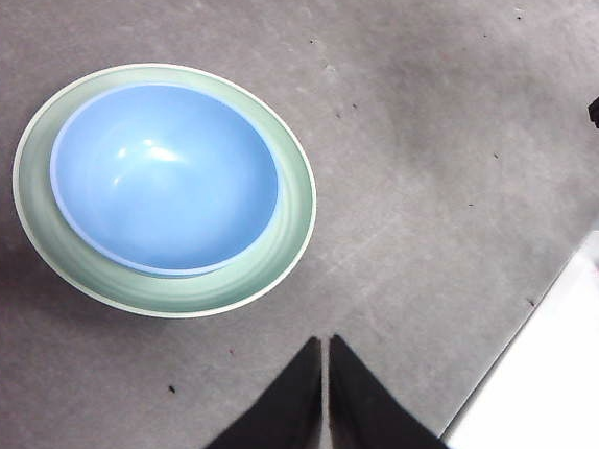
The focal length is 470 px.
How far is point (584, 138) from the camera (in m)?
0.587
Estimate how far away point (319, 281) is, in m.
0.372
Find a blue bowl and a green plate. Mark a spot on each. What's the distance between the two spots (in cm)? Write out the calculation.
Blue bowl: at (164, 178), depth ≈ 34.6 cm
Green plate: at (231, 287), depth ≈ 31.9 cm
Gap across the image ≈ 9.4 cm
Depth gap = 34.6 - 31.9 = 2.7 cm
Distance = √(gap across the image² + depth gap²) = √(9.4² + 2.7²) = 9.8 cm
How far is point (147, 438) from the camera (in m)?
0.284
